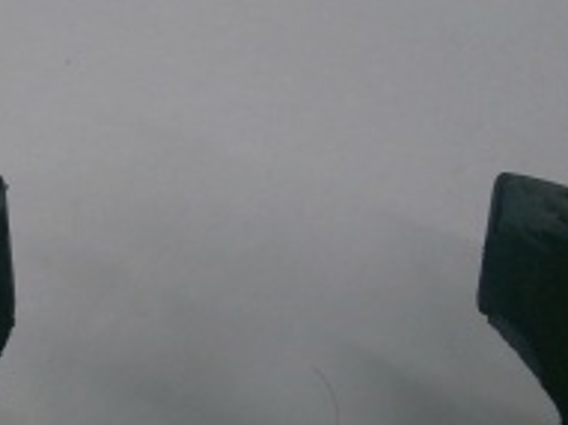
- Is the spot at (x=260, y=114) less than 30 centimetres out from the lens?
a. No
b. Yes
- b
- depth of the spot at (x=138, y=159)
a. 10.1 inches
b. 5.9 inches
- b
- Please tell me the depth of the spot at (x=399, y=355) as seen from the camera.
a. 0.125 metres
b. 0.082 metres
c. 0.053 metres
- a
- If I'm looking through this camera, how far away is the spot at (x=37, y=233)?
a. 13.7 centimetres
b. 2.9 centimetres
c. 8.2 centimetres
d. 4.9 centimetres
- a
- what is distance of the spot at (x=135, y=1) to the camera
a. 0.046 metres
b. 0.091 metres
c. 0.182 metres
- c
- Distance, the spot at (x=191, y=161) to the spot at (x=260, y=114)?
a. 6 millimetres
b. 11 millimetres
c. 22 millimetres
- c
